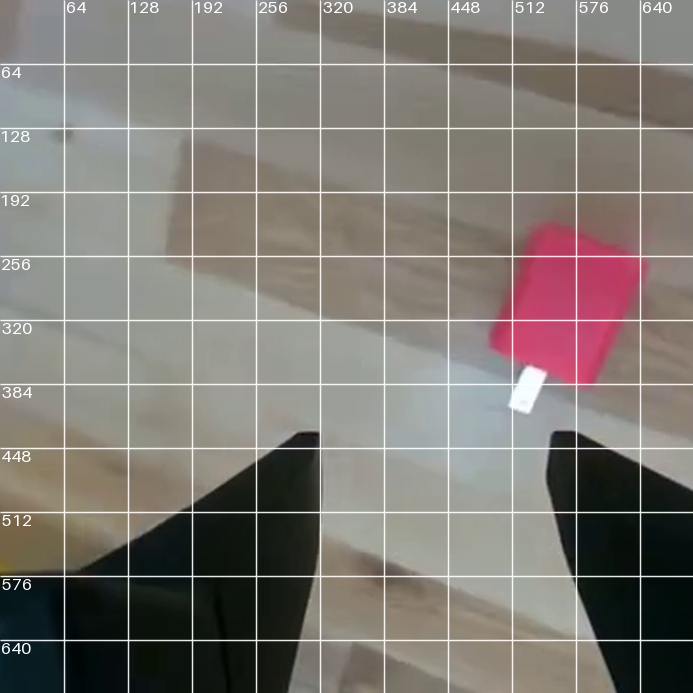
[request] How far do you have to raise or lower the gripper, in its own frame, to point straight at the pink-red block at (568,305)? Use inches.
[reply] 0.3 in up
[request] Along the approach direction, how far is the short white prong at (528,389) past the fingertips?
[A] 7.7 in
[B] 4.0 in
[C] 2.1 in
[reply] B
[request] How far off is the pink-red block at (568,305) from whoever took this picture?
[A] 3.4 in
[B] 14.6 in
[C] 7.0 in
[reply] C
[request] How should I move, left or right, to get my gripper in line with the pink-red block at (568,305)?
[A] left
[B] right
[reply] B
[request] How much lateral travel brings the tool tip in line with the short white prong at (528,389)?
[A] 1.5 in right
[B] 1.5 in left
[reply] A
